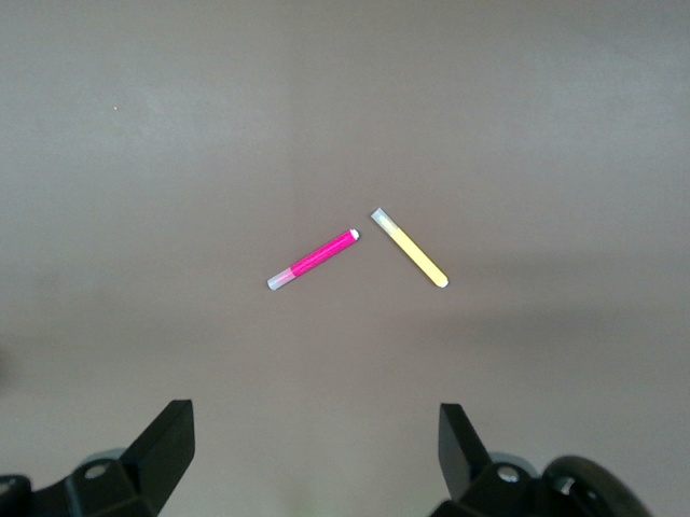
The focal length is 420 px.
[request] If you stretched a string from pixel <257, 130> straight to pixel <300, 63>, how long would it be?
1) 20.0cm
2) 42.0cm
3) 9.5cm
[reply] 3
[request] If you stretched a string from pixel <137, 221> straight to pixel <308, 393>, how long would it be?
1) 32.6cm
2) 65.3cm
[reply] 1
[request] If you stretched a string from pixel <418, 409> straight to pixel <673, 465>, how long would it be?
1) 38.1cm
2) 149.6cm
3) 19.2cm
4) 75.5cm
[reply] 1
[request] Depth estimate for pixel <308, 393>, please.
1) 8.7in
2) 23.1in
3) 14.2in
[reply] 2
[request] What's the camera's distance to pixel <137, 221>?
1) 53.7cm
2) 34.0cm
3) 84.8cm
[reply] 1
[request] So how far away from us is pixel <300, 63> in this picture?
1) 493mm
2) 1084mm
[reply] 1
